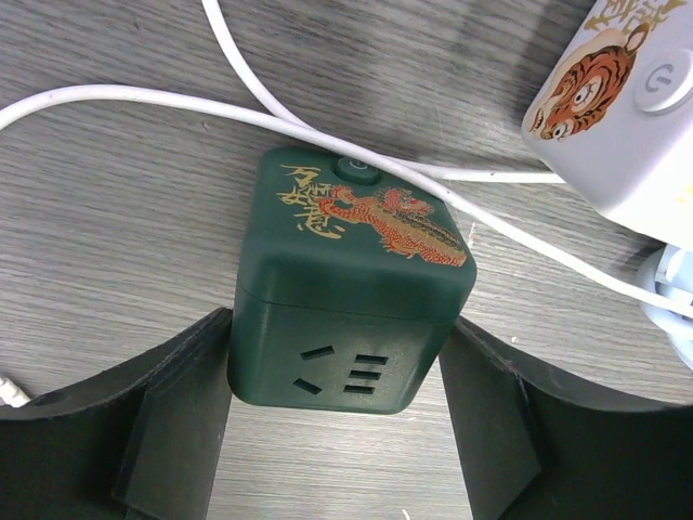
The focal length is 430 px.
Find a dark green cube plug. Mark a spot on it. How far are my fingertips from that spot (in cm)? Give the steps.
Where the fingertips would meet: pixel (337, 314), depth ~ 14.9 cm
Dark green cube plug: pixel (357, 270), depth ~ 9.2 cm
Ahead = object depth - fingertip depth = 9.2 - 14.9 = -5.7 cm
Right of the fingertips ~ 0.6 cm
Down from the fingertips ~ -1.7 cm
Distance = sqrt(ahead**2 + right**2 + down**2) = sqrt((-5.7)**2 + 0.6**2 + (-1.7)**2) = 6.0 cm
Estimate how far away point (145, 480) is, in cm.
7.8
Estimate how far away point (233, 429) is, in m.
0.22
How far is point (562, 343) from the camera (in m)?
0.20
